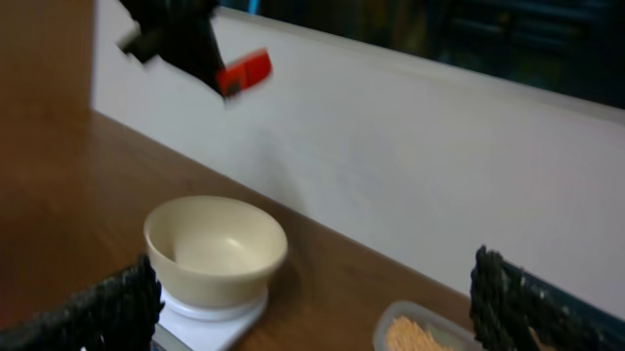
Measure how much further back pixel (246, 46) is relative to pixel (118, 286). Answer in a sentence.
Pixel (246, 46) sits deeper in the scene than pixel (118, 286), by 60 cm.
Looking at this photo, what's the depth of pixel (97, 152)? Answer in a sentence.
The distance from the camera to pixel (97, 152) is 76 cm.
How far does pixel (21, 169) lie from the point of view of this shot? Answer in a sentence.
From where the picture was taken, pixel (21, 169) is about 62 cm away.
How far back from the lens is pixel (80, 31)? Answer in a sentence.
The depth at pixel (80, 31) is 86 cm.
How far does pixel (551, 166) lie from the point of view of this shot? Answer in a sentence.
Measured from the camera, pixel (551, 166) is 50 cm away.
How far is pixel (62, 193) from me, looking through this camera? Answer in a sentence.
The camera is separated from pixel (62, 193) by 57 cm.
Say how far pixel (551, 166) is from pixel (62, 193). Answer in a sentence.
As the crow flies, pixel (551, 166) to pixel (62, 193) is 84 cm.
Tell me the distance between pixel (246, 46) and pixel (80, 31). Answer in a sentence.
The 3D distance between pixel (246, 46) and pixel (80, 31) comes to 53 cm.
